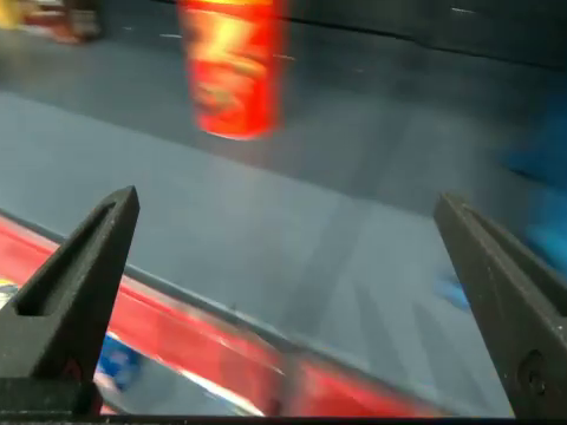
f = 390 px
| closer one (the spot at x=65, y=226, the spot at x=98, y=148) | the spot at x=65, y=226 |
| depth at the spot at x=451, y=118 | 14.6 inches |
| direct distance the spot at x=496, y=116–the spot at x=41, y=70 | 19.5 inches |
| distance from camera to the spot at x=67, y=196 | 11.3 inches |
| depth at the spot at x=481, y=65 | 15.3 inches |
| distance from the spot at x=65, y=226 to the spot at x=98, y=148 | 3.8 inches |
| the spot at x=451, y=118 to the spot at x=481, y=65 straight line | 2.7 inches |
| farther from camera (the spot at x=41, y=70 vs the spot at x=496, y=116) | the spot at x=41, y=70 |
